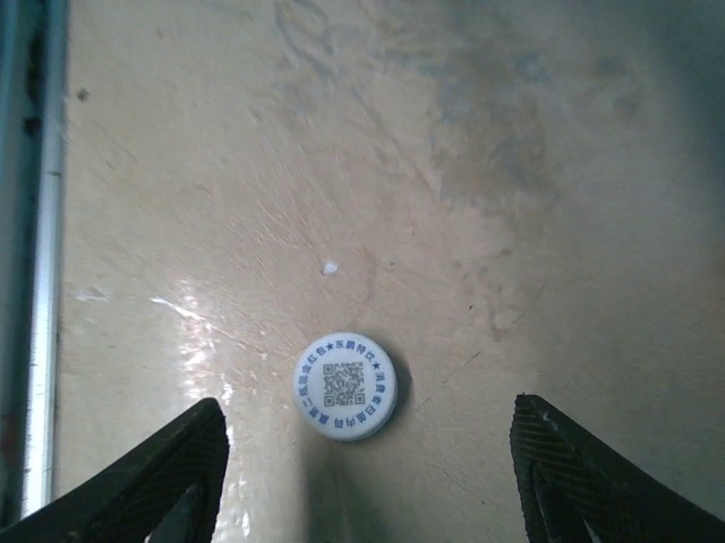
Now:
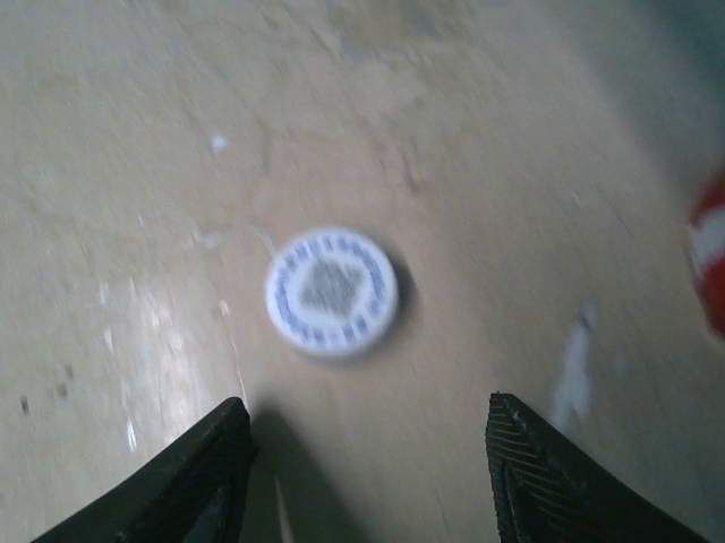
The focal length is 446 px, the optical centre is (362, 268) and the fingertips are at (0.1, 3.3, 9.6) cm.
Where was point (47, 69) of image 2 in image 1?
[187, 177]
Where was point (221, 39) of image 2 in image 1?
[337, 166]
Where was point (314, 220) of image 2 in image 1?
[407, 350]
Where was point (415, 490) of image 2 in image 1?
out of view
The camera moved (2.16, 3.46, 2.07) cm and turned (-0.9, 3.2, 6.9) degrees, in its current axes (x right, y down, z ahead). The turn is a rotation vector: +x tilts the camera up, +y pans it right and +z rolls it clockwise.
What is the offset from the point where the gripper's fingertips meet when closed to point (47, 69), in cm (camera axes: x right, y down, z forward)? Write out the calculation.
Same point in image 1: (187, 177)
Lens distortion: small
Corrected for the turn = (187, 177) rotated by (0.9, -3.2, -6.9) degrees = (147, 191)
Shift in y = 191 − 69 = 122 px
Pixels from centre = 191 − 268 = -77 px
Depth = (focal length × move down − pixels from centre × move ahead) ÷ shift = (446 × 3.46 − (-77) × 2.07) ÷ 122 = (1543.16 − (-159.39)) ÷ 122 = 1702.55 ÷ 122 = 14.0 cm
Right of the camera ≈ -10.1 cm
Down from the camera ≈ -6.3 cm
Offset = (right, down, depth) − fingertips = (-10.1, -6.3, 14.0) − (0.1, 3.3, 9.6) = (-10.2, -9.6, 4.4) cm
Between the fingers? no
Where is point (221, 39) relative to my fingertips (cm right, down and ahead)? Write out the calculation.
Same point in image 1: (337, 166)
Lens distortion: small
Corrected for the turn = (337, 166) rotated by (0.9, -3.2, -6.9) degrees = (299, 163)
Shift in y = 163 − 39 = 124 px
Pixels from centre = 163 − 268 = -105 px
Depth = (focal length × move down − pixels from centre × move ahead) ÷ shift = (446 × 3.46 − (-105) × 2.07) ÷ 124 = (1543.16 − (-217.35)) ÷ 124 = 1760.51 ÷ 124 = 14.2 cm
Right of the camera ≈ -4.6 cm
Down from the camera ≈ -7.4 cm
Offset = (right, down, depth) − fingertips = (-4.6, -7.4, 14.2) − (0.1, 3.3, 9.6) = (-4.7, -10.7, 4.6) cm
Between the fingers? no
